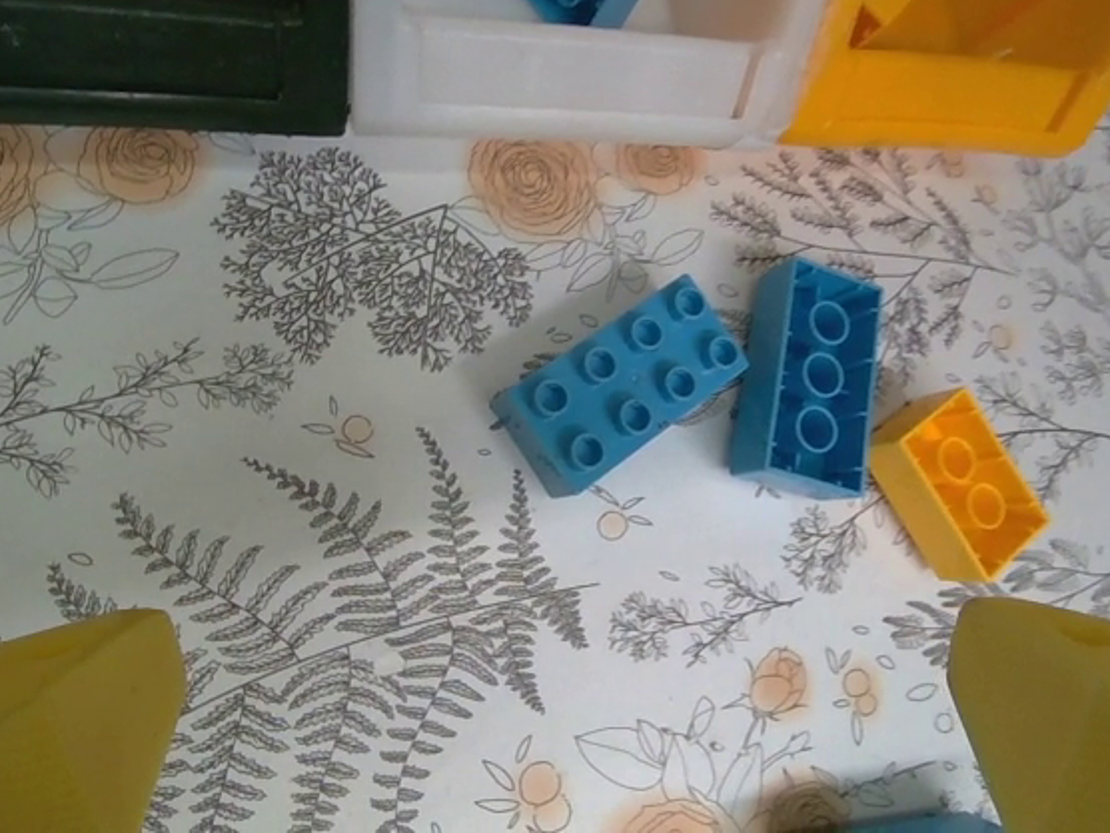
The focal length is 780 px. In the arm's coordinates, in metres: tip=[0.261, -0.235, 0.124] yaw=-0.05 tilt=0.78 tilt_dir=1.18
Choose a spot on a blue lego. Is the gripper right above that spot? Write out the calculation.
Blue lego: pixel (589, 408)
Where the gripper would land: (423, 606)
Error right in the picture ~ 0.038 m
Error up in the picture ~ 0.048 m
Picture right, in the arm's axes = (cos(yaw), sin(yaw)) = (cos(-0.05), sin(-0.05)) = (0.999, -0.050)
Picture up, in the arm's axes = (-sin(yaw), cos(yaw)) = (0.050, 0.999)
Move = error right * picture right + error up * picture up = 0.038 * (0.999, -0.050) + 0.048 * (0.050, 0.999) = (0.040, 0.046) m
Goal = tip + move = (0.261, -0.235) + (0.040, 0.046) = (0.301, -0.189) m
Length of the move = sqrt(0.040**2 + 0.046**2) = 0.061 m
Lined up (within 0.02 m)? 0.061 >= 0.02, so no
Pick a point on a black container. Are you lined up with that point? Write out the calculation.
Black container: pixel (212, 28)
Where the gripper would land: (423, 606)
Error right in the picture ~ -0.057 m
Error up in the picture ~ 0.121 m
Picture right, in the arm's axes = (cos(yaw), sin(yaw)) = (cos(-0.05), sin(-0.05)) = (0.999, -0.050)
Picture up, in the arm's axes = (-sin(yaw), cos(yaw)) = (0.050, 0.999)
Move = error right * picture right + error up * picture up = -0.057 * (0.999, -0.050) + 0.121 * (0.050, 0.999) = (-0.051, 0.124) m
Goal = tip + move = (0.261, -0.235) + (-0.051, 0.124) = (0.210, -0.111) m
Length of the move = sqrt((-0.051)**2 + 0.124**2) = 0.134 m
Lined up (within 0.02 m)? 0.134 >= 0.02, so no
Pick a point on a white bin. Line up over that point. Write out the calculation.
White bin: pixel (456, 58)
Where the gripper would land: (423, 606)
Error right in the picture ~ -0.004 m
Error up in the picture ~ 0.126 m
Picture right, in the arm's axes = (cos(yaw), sin(yaw)) = (cos(-0.05), sin(-0.05)) = (0.999, -0.050)
Picture up, in the arm's axes = (-sin(yaw), cos(yaw)) = (0.050, 0.999)
Move = error right * picture right + error up * picture up = -0.004 * (0.999, -0.050) + 0.126 * (0.050, 0.999) = (0.002, 0.126) m
Goal = tip + move = (0.261, -0.235) + (0.002, 0.126) = (0.263, -0.109) m
Length of the move = sqrt(0.002**2 + 0.126**2) = 0.126 m
Already lined up (within 0.02 m)? 0.126 >= 0.02, so no
